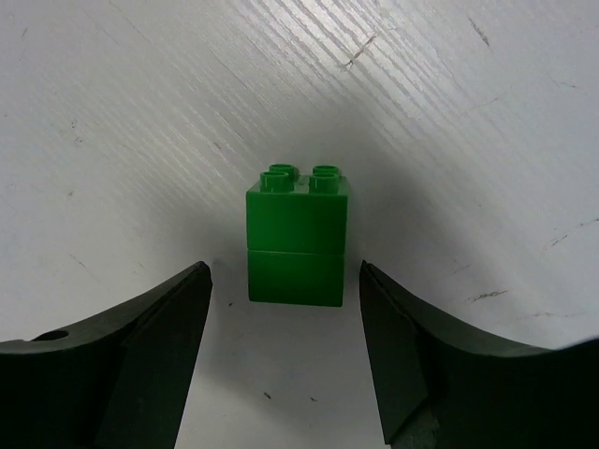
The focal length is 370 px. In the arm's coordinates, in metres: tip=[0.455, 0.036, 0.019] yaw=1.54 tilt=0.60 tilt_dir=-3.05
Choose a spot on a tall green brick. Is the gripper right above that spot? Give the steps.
Tall green brick: pixel (299, 235)
Where the gripper would land: (284, 270)
Offset right in the image ≈ 0.008 m
Offset up in the image ≈ 0.023 m
Image right, in the arm's axes = (cos(yaw), sin(yaw)) = (cos(1.54), sin(1.54)) = (0.031, 1.000)
Image up, in the arm's axes = (-sin(yaw), cos(yaw)) = (-1.000, 0.031)
Move = offset right × image right + offset up × image up = 0.008 × (0.031, 1.000) + 0.023 × (-1.000, 0.031) = (-0.023, 0.009) m
New position = tip + move = (0.455, 0.036) + (-0.023, 0.009) = (0.432, 0.045) m
Distance to move = √((-0.023)² + 0.009²) = 0.025 m
Lined up (within 0.02 m)? 0.025 ≥ 0.02, so no
